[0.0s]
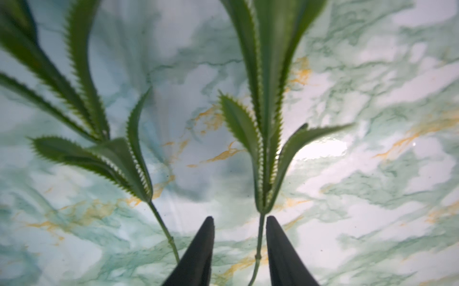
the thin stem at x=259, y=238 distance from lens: 125 mm
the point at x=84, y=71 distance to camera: 71 mm
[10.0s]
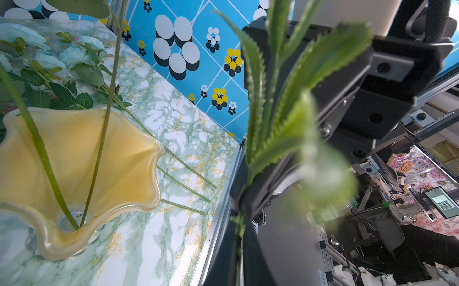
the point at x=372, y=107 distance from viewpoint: 93 mm
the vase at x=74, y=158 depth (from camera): 207 mm
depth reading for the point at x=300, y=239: 683 mm
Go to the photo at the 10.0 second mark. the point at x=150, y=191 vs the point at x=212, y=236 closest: The point at x=150, y=191
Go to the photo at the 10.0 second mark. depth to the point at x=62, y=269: 252 mm
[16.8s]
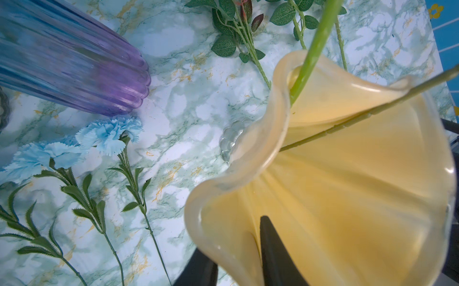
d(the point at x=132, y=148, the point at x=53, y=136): 105 mm
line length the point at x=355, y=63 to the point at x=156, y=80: 394 mm
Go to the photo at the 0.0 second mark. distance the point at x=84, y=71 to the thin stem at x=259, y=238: 143 mm
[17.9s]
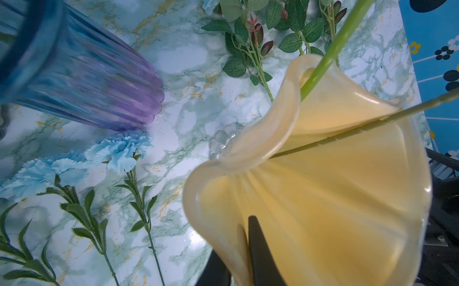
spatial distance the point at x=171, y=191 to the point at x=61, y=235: 154 mm
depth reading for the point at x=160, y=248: 268 mm
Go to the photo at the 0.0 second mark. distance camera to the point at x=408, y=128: 94 mm
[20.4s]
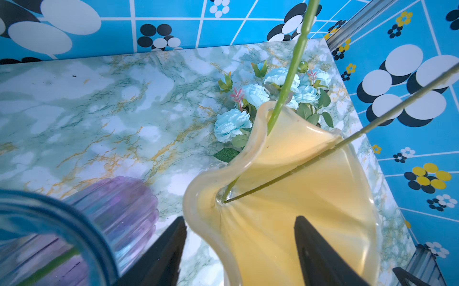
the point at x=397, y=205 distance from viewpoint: 523 mm
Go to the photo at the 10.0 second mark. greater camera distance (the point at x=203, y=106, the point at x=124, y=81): The point at x=203, y=106
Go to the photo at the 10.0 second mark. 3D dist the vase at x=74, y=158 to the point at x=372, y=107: 314 mm
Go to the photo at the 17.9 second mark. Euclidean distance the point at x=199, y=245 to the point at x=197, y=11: 382 mm
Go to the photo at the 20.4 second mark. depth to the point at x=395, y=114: 512 mm
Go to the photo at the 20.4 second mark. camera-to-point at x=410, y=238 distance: 512 mm
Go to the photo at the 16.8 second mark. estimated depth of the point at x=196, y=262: 61 mm
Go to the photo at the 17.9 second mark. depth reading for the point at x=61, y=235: 230 mm
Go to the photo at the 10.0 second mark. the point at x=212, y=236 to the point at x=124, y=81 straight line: 540 mm
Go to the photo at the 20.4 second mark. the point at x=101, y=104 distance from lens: 260 mm
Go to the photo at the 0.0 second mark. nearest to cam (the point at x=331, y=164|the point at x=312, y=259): The point at x=331, y=164
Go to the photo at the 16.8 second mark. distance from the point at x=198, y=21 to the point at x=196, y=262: 308 mm
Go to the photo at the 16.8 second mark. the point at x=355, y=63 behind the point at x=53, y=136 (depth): 103 mm
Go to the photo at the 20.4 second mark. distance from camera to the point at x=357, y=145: 509 mm
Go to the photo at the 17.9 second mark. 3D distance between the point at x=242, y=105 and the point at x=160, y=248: 272 mm
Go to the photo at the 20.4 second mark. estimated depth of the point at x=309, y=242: 71 mm
